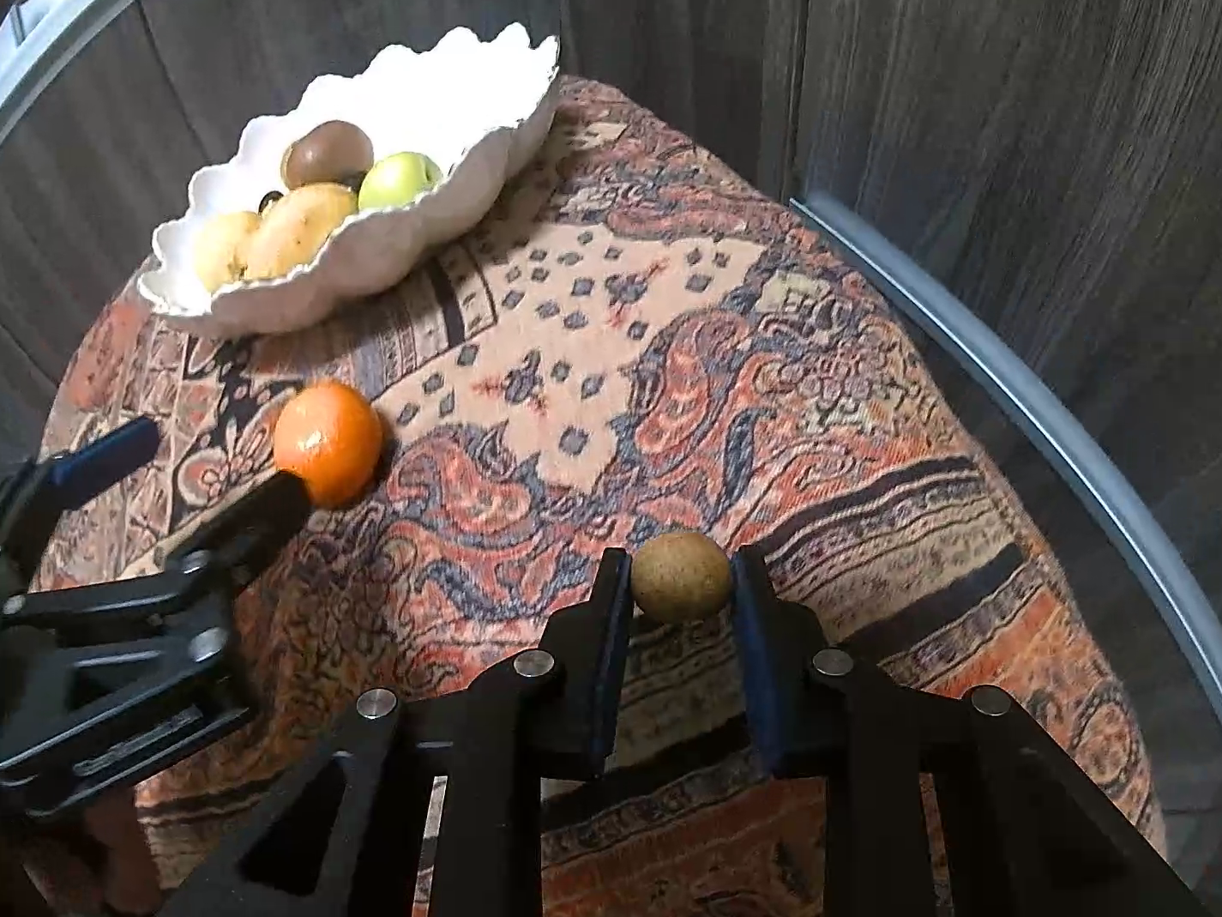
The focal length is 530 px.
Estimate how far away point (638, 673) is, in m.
0.138
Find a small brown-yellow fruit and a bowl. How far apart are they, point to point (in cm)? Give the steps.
Small brown-yellow fruit: at (682, 573), depth ≈ 10.7 cm
Bowl: at (502, 132), depth ≈ 18.4 cm
Offset across the image ≈ 16.6 cm
Depth offset = 18.4 - 10.7 = 7.7 cm
Total distance = √(offset across the image² + depth offset²) = √(16.6² + 7.7²) = 18.3 cm
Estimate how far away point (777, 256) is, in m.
0.223
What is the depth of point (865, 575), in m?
0.133
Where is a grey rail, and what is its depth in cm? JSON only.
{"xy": [1058, 424], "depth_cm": 23.9}
